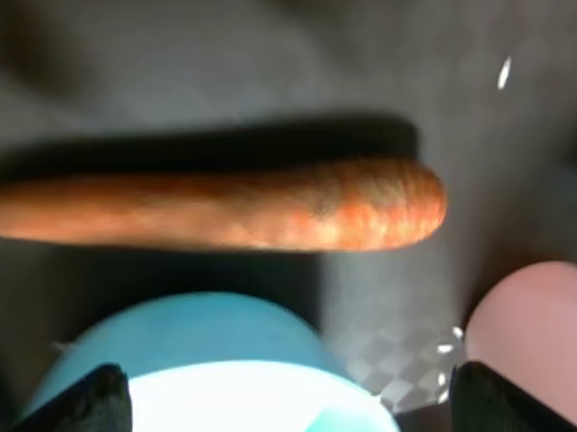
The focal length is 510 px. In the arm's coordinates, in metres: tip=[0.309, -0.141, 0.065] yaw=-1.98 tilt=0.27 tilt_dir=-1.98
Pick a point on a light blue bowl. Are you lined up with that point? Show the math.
Light blue bowl: at (186, 332)
Going straight down, the gripper lands at: (223, 223)
Offset right in the image ≈ -0.015 m
Offset up in the image ≈ -0.013 m
Image right, in the arm's axes = (cos(yaw), sin(yaw)) = (cos(-1.98), sin(-1.98)) = (-0.398, -0.917)
Image up, in the arm's axes = (-sin(yaw), cos(yaw)) = (0.917, -0.398)
Move = offset right * image right + offset up * image up = -0.015 * (-0.398, -0.917) + (-0.013) * (0.917, -0.398) = (-0.006, 0.019) m
Target = tip + move = (0.309, -0.141) + (-0.006, 0.019) = (0.303, -0.122) m
Length of the move = sqrt((-0.006)^2 + 0.019^2) = 0.01992 m
Lined up (within 0.02 m)? 0.01992 < 0.02, so yes
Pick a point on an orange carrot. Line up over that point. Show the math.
Orange carrot: at (364, 203)
Going straight down, the gripper lands at: (223, 223)
Offset right in the image ≈ 0.034 m
Offset up in the image ≈ 0.016 m
Image right, in the arm's axes = (cos(yaw), sin(yaw)) = (cos(-1.98), sin(-1.98)) = (-0.398, -0.917)
Image up, in the arm's axes = (-sin(yaw), cos(yaw)) = (0.917, -0.398)
Move = offset right * image right + offset up * image up = 0.034 * (-0.398, -0.917) + 0.016 * (0.917, -0.398) = (0.001, -0.038) m
Target = tip + move = (0.309, -0.141) + (0.001, -0.038) = (0.310, -0.179) m
Length of the move = sqrt(0.001^2 + (-0.038)^2) = 0.038 m
Lined up before the move (within 0.02 m)? 0.038 >= 0.02, so no
